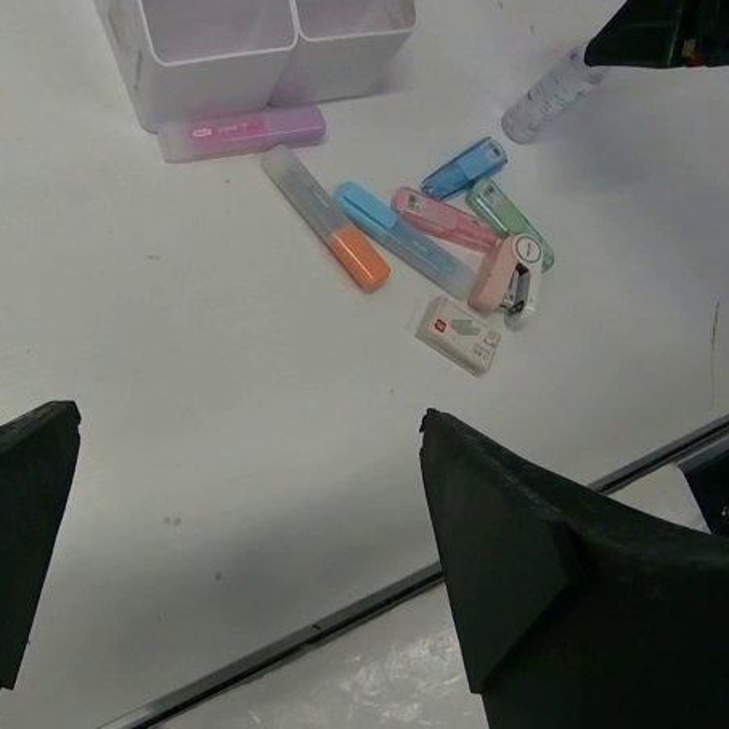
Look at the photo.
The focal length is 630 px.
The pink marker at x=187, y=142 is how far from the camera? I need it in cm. ~41.1 centimetres
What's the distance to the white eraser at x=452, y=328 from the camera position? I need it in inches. ~16.9 inches
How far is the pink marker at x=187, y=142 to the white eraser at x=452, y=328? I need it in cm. ~21.6 centimetres
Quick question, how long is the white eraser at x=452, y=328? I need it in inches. ~2.2 inches
